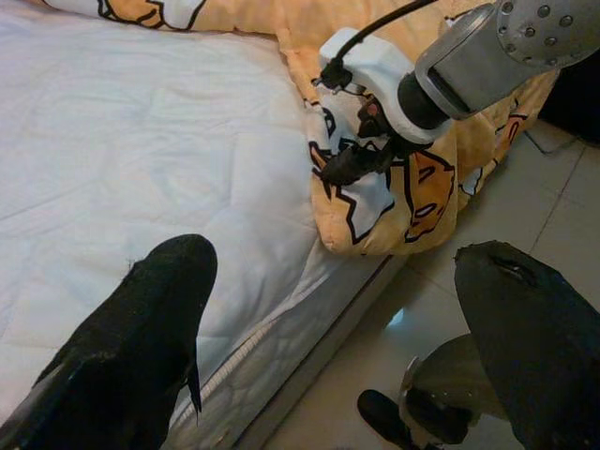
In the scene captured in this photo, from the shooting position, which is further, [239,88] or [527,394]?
[239,88]

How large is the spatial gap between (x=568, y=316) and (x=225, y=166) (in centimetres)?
32.2

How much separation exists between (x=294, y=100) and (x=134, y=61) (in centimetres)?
19.5

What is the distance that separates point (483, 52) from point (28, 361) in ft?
1.132

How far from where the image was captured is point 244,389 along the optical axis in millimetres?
382

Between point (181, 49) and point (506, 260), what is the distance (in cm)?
47.1

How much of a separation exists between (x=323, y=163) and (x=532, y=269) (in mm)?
293

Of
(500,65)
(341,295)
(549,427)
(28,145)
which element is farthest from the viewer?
(341,295)

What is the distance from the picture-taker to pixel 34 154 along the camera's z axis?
34.4cm

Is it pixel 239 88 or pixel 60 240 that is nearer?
pixel 60 240

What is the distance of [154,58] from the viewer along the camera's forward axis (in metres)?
0.438

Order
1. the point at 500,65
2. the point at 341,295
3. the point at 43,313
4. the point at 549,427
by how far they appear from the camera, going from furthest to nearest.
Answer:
the point at 341,295
the point at 43,313
the point at 500,65
the point at 549,427

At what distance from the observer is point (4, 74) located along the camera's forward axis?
410 mm

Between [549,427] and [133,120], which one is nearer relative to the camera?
[549,427]

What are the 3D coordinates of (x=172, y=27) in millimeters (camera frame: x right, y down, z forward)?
(-162, -257, 473)

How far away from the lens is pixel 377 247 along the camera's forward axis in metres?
0.396

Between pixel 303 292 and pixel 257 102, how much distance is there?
0.206m

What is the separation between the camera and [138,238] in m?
0.307

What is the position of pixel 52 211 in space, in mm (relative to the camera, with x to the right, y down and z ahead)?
(-205, -17, 310)

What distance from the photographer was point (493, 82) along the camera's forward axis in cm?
22.3

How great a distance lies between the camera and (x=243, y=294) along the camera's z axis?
12.62 inches

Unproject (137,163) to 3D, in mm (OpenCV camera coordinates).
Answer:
(-150, -62, 345)

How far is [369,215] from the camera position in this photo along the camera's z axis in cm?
37.0
